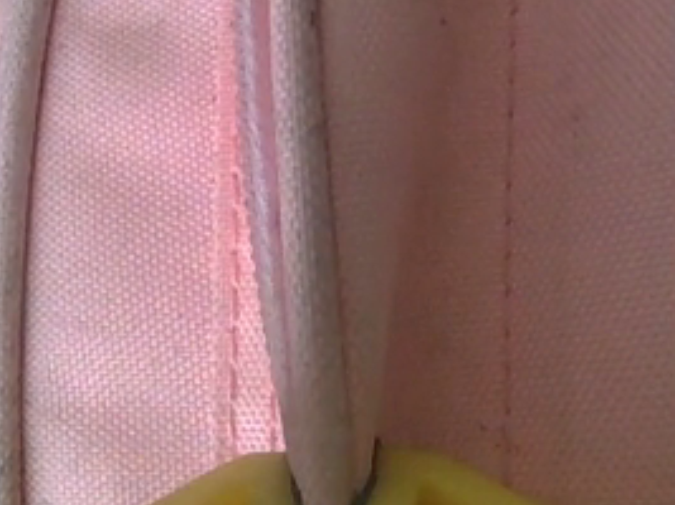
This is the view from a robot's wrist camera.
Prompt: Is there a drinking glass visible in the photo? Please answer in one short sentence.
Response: No, there is no drinking glass visible in the photo.

Prompt: I want to know how far the surface at (11, 473) is from the camera. No need to be exact.
Response: It's roughly 11cm from the lens.

Prompt: Tell me how far into the scene the surface at (319, 213) sits, measured from the camera. No need to be exact.
Response: The surface at (319, 213) sits about 9cm away.

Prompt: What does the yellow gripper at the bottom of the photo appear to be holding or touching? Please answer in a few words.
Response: A piped edge of pink fabric

Prompt: What depth does the camera see the surface at (140, 56) at? No need to be exact.
Response: Roughly 12cm.

Prompt: At what distance from the camera does the spot at (514, 31) appear? No need to be exact.
Response: Maybe 10cm.

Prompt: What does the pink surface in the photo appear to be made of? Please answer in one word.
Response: Fabric

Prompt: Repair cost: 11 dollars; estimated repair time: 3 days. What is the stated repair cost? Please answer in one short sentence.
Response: The stated repair cost is 11 dollars.

